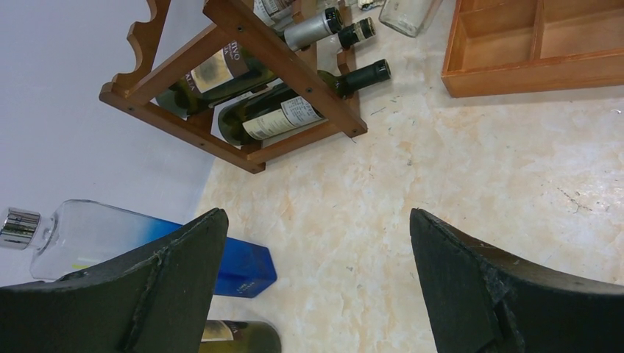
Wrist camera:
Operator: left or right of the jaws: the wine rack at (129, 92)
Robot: Left.
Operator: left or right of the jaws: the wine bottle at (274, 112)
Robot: Left.
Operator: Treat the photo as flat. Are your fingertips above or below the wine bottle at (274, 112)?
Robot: Below.
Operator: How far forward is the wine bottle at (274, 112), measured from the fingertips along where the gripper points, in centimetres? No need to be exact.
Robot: ~31 cm.
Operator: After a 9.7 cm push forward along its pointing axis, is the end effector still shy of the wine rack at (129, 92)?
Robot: Yes.
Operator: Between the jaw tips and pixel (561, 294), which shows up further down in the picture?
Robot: Pixel (561, 294).
